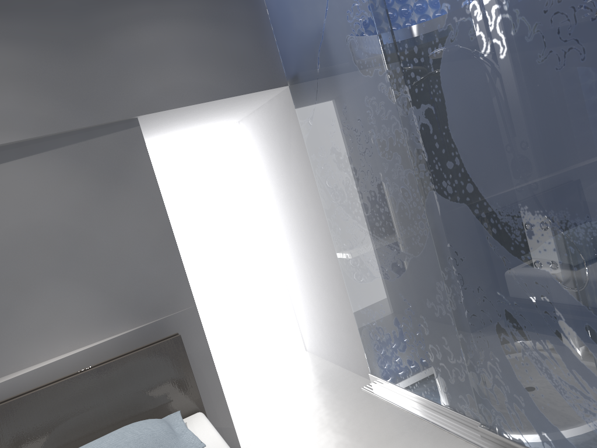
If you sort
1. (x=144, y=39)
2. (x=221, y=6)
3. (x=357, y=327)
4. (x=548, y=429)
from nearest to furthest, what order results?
(x=548, y=429) < (x=144, y=39) < (x=221, y=6) < (x=357, y=327)

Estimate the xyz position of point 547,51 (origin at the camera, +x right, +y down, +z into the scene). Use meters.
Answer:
(0.76, -0.53, 1.58)

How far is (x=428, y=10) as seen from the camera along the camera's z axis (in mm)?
1958

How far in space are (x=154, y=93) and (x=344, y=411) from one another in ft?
7.11

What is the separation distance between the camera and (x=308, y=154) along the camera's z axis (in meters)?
3.30

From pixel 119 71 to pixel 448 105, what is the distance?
177cm

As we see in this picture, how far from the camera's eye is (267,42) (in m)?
3.18

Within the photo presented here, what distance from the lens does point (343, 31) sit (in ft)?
8.28

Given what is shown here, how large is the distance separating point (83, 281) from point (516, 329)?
2110 millimetres

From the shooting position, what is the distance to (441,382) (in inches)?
105

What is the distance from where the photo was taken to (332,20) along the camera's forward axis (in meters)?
2.58

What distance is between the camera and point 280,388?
3.77 metres

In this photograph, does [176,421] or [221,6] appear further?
[221,6]

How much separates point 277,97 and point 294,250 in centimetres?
118

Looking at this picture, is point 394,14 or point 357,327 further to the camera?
point 357,327

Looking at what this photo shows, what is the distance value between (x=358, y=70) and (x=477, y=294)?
1185 millimetres

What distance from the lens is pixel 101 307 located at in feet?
9.03

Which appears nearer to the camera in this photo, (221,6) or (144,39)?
(144,39)

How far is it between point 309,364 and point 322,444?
1244 mm

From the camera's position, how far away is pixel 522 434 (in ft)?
7.21

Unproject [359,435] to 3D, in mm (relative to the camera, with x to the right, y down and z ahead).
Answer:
(332, 1152, 2818)

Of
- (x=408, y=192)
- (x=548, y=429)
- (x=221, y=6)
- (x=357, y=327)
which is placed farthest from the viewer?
(x=357, y=327)

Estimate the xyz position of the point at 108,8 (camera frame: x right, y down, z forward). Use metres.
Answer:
(-1.02, -1.16, 2.78)
